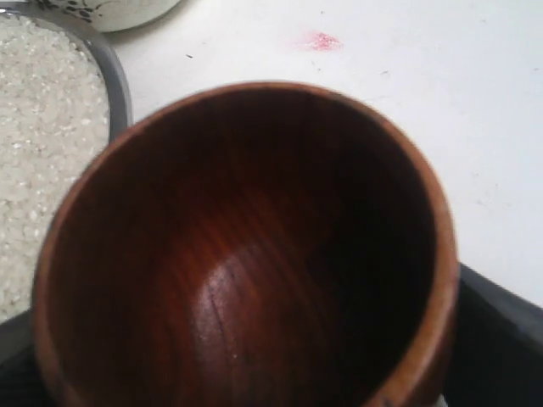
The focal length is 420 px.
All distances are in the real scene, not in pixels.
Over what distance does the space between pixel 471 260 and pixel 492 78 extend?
80mm

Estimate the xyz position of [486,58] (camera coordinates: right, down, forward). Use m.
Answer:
(0.089, -0.053, 0.174)

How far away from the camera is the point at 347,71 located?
18.5cm

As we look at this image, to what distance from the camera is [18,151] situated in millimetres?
158

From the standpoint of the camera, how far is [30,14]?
0.195m

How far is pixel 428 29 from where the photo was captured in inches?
7.45

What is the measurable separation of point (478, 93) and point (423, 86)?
0.020 m

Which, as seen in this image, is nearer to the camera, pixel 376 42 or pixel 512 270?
pixel 512 270

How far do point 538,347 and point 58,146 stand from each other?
0.507ft

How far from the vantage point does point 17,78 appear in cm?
18.9

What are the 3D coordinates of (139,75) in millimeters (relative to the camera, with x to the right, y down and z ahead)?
(-65, -55, 209)

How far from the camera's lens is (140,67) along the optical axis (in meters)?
0.212

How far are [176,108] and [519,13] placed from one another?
0.556ft

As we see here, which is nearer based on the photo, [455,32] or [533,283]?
[533,283]

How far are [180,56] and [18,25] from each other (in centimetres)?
7.4

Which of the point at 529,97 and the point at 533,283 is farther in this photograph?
the point at 529,97

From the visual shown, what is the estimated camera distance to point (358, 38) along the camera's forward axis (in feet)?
0.638

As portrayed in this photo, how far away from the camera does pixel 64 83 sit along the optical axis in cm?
17.5

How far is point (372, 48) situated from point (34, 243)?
6.08 inches

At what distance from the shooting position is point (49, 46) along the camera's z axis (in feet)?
0.612

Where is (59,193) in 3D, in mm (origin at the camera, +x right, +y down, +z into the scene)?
(-70, 3, 139)
